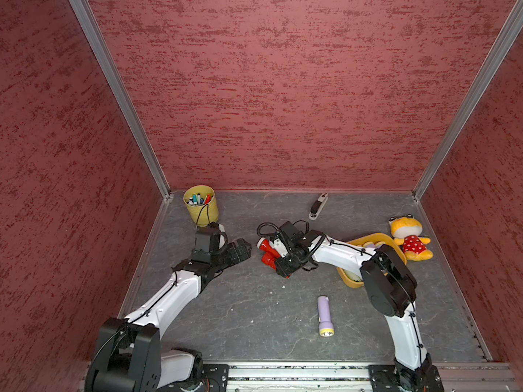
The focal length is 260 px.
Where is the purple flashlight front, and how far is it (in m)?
(326, 328), 0.818 m
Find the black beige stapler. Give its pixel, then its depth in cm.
(317, 206), 111.7 cm
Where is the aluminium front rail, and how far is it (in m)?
(245, 378), 0.766 m
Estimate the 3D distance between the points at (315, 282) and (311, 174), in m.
0.487
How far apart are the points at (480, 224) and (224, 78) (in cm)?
98.3
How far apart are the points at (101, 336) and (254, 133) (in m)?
0.805
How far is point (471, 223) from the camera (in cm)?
93.5
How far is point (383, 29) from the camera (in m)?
0.757
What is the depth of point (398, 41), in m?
0.783
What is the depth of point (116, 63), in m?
0.841
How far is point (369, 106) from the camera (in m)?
0.938
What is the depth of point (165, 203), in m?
1.247
